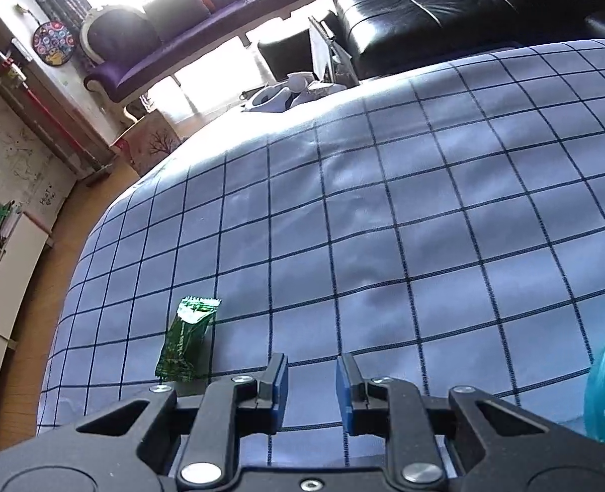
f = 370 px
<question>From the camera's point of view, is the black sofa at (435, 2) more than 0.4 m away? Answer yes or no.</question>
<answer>Yes.</answer>
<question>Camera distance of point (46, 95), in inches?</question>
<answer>Measured from the camera, point (46, 95) is 71 in away.</answer>
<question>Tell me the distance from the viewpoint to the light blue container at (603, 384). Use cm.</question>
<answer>The camera is separated from the light blue container at (603, 384) by 9 cm.</answer>
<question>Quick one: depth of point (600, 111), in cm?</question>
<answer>From where the picture was taken, point (600, 111) is about 19 cm away.</answer>
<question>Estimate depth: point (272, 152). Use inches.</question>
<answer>Point (272, 152) is at a depth of 11 in.</answer>
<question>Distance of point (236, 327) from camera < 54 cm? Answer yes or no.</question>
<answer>Yes.</answer>
